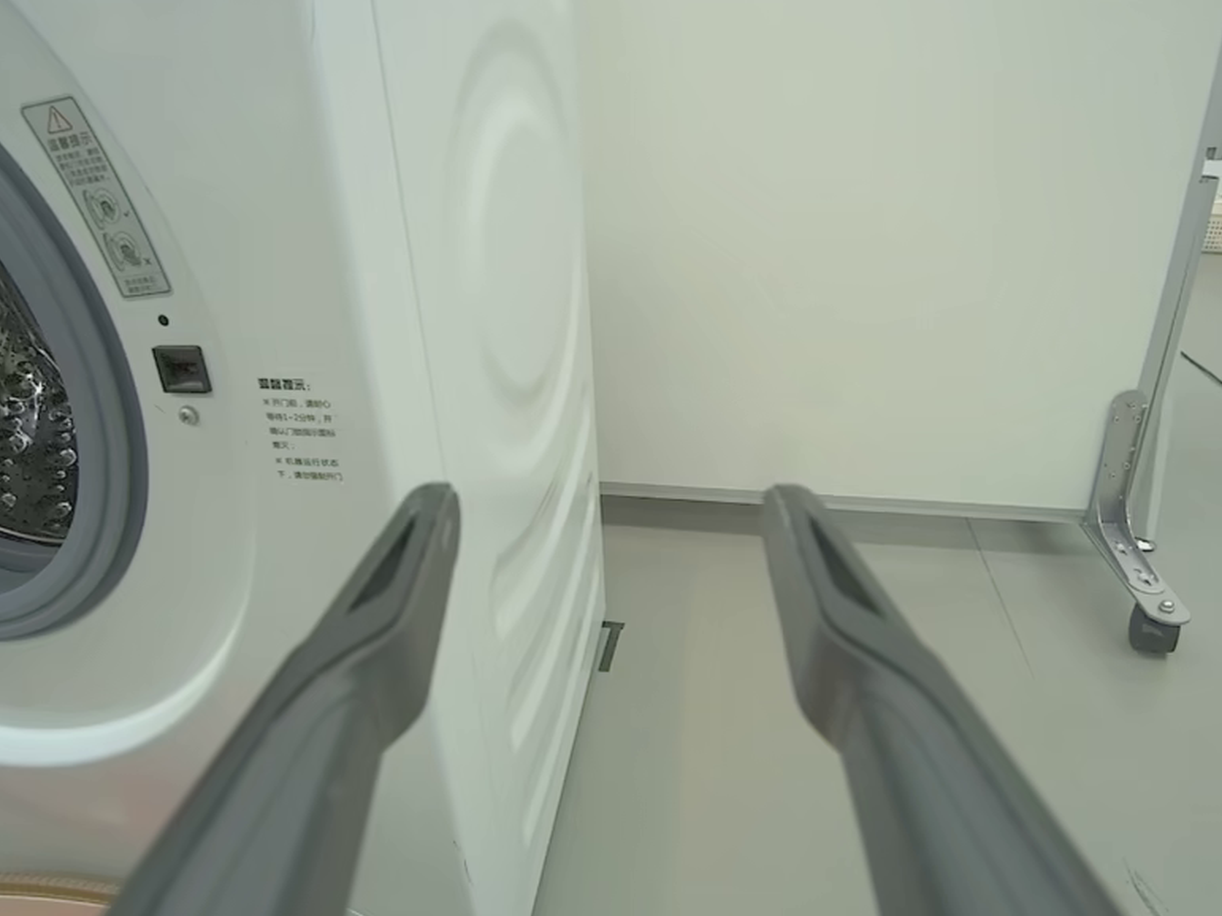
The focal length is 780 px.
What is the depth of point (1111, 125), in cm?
73.8
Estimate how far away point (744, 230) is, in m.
0.853
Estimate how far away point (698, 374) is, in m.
0.940
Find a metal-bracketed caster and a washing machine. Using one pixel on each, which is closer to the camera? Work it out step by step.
Metal-bracketed caster: pixel (1160, 614), depth ≈ 78.0 cm
Washing machine: pixel (76, 260), depth ≈ 32.1 cm
Depths: 32.1 < 78.0
Closer: washing machine
